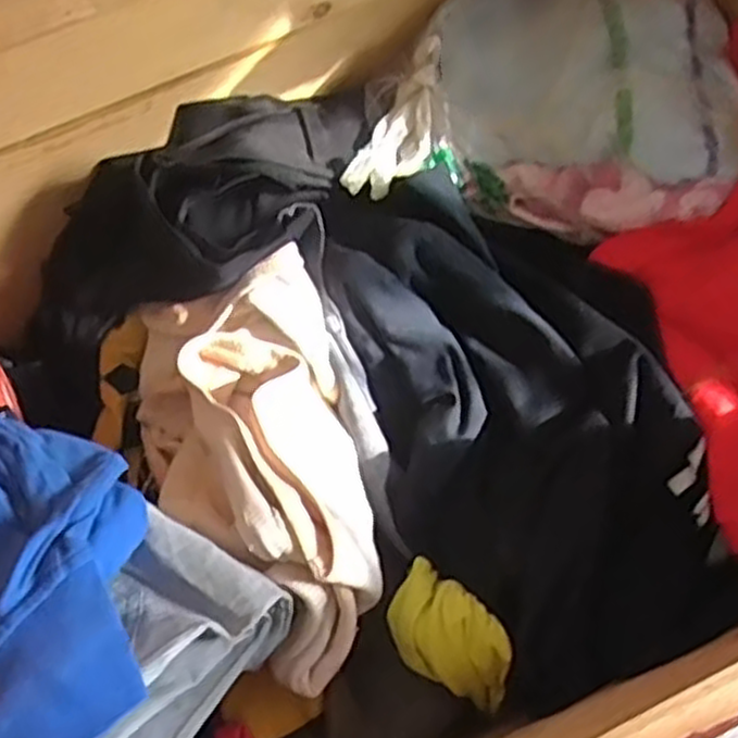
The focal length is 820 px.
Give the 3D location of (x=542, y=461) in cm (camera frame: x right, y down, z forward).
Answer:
(10.5, 5.6, 49.1)

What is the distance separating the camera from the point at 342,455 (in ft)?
1.690

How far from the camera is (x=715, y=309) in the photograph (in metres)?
0.498

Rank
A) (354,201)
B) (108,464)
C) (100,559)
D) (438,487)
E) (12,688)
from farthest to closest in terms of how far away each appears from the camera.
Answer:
(354,201)
(438,487)
(108,464)
(100,559)
(12,688)

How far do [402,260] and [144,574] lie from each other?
0.251 meters

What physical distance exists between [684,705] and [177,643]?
235 mm

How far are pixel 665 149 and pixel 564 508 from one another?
228 mm

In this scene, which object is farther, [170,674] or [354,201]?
[354,201]

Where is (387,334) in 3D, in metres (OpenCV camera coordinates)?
(0.012, -0.022, 0.536)

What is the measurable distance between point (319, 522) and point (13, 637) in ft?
0.533

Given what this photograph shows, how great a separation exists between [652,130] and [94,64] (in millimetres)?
331

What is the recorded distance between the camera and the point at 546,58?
0.533m

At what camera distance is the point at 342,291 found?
0.536 m

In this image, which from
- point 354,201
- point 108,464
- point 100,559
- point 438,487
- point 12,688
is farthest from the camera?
point 354,201

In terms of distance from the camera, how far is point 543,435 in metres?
0.497

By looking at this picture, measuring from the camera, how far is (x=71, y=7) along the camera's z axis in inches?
16.84

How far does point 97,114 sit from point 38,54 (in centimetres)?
7.1

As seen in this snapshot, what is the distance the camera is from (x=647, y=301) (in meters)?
0.507

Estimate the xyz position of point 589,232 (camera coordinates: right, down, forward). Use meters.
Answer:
(0.144, -0.088, 0.545)

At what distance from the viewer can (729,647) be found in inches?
15.24

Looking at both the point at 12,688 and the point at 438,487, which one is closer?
the point at 12,688

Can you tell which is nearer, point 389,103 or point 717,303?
point 717,303

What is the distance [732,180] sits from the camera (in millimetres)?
500
